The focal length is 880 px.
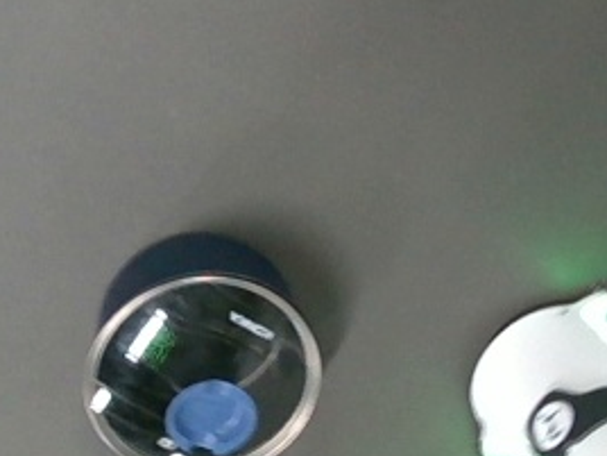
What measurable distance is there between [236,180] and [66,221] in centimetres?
11.5

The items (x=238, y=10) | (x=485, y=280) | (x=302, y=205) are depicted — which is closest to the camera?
(x=238, y=10)

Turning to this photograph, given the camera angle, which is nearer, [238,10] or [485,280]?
[238,10]

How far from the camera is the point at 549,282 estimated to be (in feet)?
2.109

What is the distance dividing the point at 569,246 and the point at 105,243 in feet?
1.075

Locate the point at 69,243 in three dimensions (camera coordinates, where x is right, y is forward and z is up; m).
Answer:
(-0.156, 0.583, -0.010)

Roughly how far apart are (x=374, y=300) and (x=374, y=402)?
8.3 cm

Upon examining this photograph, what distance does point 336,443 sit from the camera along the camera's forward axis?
666 millimetres

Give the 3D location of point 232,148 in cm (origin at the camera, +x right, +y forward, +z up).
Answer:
(-4.7, 57.5, 5.2)

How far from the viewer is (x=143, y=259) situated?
578mm

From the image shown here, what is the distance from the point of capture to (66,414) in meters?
0.627

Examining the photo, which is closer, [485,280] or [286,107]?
[286,107]

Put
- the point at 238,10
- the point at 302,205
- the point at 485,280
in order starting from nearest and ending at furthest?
the point at 238,10 < the point at 302,205 < the point at 485,280

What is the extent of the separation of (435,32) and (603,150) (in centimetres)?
15.1

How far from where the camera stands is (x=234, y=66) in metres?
0.554

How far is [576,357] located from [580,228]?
92 millimetres

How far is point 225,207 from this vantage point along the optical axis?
1.933 ft

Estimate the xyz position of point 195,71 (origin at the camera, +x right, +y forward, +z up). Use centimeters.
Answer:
(-6.8, 55.1, 9.9)

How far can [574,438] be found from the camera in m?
0.556

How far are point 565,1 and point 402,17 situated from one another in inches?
4.32

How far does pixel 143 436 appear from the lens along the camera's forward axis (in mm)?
565

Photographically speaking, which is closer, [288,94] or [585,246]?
[288,94]

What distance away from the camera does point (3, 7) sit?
0.517m
